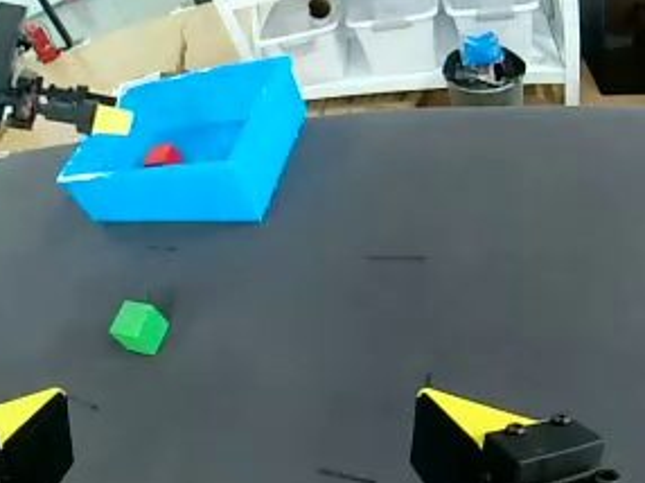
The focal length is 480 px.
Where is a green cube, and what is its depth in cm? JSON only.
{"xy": [140, 326], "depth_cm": 35.0}
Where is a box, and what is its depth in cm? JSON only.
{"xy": [228, 183], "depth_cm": 38.9}
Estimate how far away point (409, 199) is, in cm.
37.4
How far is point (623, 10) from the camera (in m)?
1.064
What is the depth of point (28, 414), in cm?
9.0
